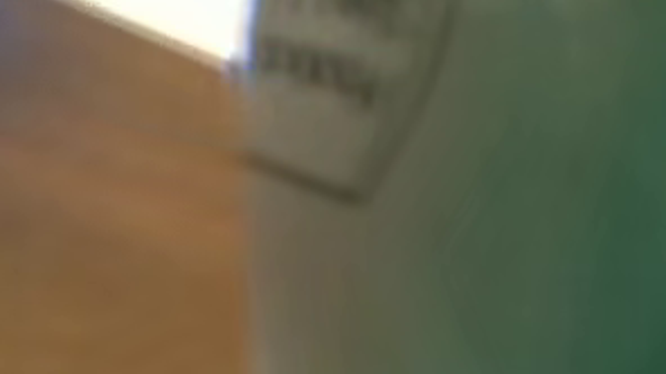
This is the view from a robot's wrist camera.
1. Which is further off, pixel <111, 327> or pixel <1, 10>? Reply in plain English.
Probably pixel <1, 10>.
2. What's the distance from my viewpoint to pixel <14, 266>? Reply in plain English.
Depth: 0.420 m.
3. Please compute the straight-line distance between pixel <14, 266> and pixel <1, 10>. Reply in plain English.
They're about 0.178 m apart.
4. Please determine how far apart pixel <111, 327> and pixel <77, 136> are. Reply in plain English.
That's roughly 0.126 m.
5. I want to know how far pixel <77, 136> is from the camera. Reply in plain English.
0.471 m.
6. Could you estimate how far pixel <48, 122> is from the camera? Reply in plain English.
About 0.468 m.
7. Find the distance between pixel <23, 77> and the camera. Reply in plain English.
Approximately 0.475 m.
